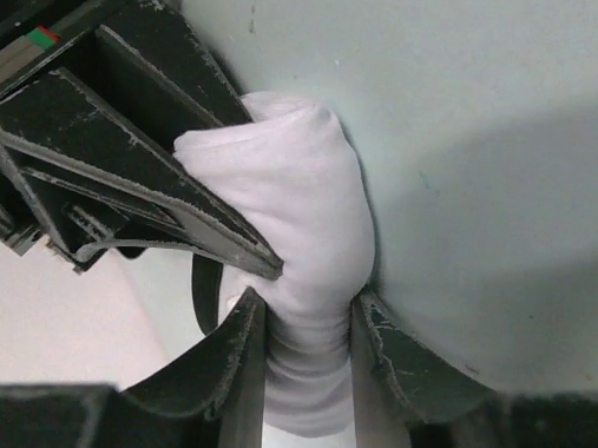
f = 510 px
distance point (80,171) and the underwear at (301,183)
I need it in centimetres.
5.5 centimetres
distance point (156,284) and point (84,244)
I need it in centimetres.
28.5 centimetres
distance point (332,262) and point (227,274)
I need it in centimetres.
4.0 centimetres
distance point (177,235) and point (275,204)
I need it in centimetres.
3.7 centimetres
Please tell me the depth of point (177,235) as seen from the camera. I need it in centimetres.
14.6 centimetres
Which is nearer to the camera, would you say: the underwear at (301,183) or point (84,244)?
The underwear at (301,183)
